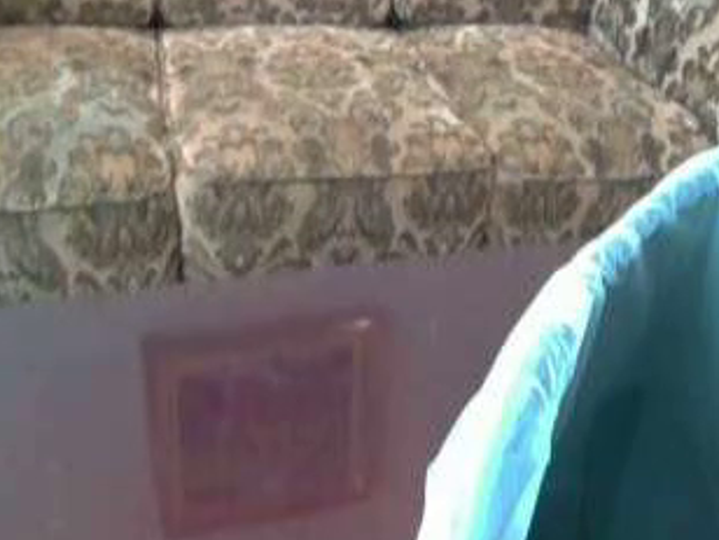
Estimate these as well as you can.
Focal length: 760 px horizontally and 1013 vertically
1. Which has the larger depth value, point (10, 426) or point (421, 223)?
point (421, 223)
2. Point (232, 335) from point (652, 104), distance?
106 cm
3. I'm trying to figure out if point (386, 47) or point (344, 178) is closer to the camera. Which?
point (344, 178)
4. Order point (232, 335) and point (652, 104) by distance to the camera: which is closest?
point (232, 335)
5. How far off is point (346, 92) from whoever took this picture?
145 cm
